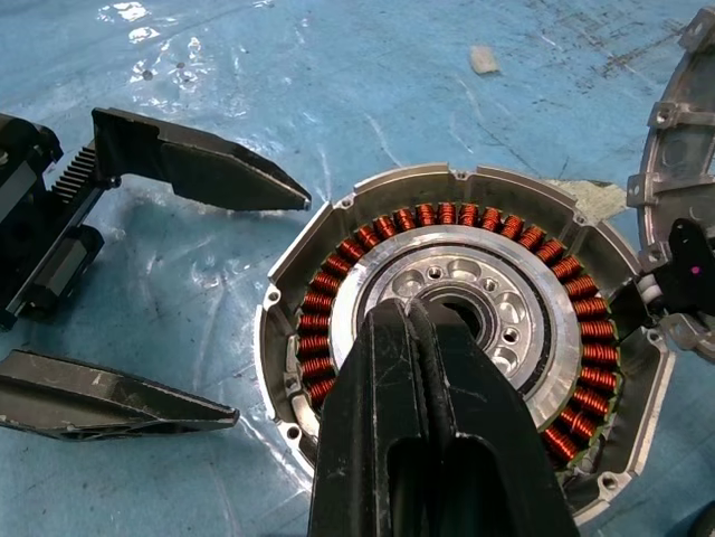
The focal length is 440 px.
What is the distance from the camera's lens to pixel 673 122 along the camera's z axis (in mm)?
95

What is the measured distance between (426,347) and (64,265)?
0.122 metres

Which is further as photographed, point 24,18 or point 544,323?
point 24,18

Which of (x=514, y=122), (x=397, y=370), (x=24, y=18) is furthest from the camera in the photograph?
(x=24, y=18)

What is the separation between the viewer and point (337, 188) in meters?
0.170

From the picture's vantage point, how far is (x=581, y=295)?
0.111 m

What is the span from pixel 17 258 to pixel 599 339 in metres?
0.160

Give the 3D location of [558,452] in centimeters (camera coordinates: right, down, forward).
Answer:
(4.5, 4.1, 9.7)

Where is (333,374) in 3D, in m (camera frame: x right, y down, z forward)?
(-0.005, 0.026, 0.110)

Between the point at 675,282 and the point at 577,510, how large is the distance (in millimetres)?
52

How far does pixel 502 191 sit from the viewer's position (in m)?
0.126

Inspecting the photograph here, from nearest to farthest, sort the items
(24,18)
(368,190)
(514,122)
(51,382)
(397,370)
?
(397,370) → (51,382) → (368,190) → (514,122) → (24,18)

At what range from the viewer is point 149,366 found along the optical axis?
0.138 metres

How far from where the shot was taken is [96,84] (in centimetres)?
22.7

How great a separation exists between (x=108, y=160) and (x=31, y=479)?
0.099 metres

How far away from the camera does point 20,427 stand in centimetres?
9.9

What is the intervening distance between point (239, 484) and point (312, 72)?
18.1 centimetres

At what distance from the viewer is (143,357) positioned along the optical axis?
0.140 meters

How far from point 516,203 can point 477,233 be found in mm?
16

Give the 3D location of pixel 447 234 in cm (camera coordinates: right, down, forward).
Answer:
(2.6, -0.9, 12.2)

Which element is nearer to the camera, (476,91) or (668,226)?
(668,226)

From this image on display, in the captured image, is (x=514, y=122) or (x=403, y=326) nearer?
(x=403, y=326)

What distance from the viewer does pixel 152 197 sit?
6.97 inches
